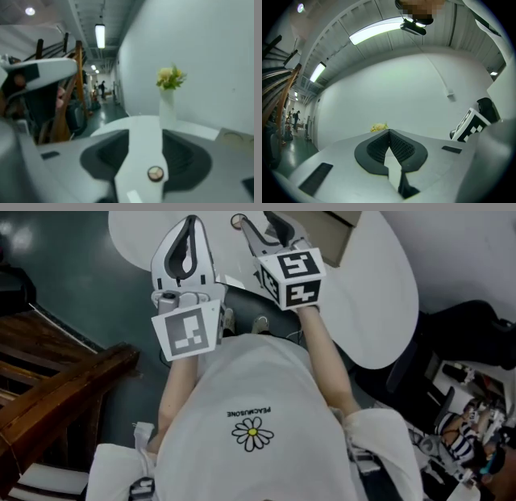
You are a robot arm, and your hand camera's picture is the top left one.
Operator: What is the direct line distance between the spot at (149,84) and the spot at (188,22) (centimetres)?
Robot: 75.1 centimetres.
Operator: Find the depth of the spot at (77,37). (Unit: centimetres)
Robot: 192.3 centimetres.
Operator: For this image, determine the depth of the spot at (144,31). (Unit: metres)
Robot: 0.846 metres.
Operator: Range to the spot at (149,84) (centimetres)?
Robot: 97.4 centimetres.
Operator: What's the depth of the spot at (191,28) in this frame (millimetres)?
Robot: 287 millimetres.
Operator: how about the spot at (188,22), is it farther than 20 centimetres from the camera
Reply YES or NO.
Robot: YES.
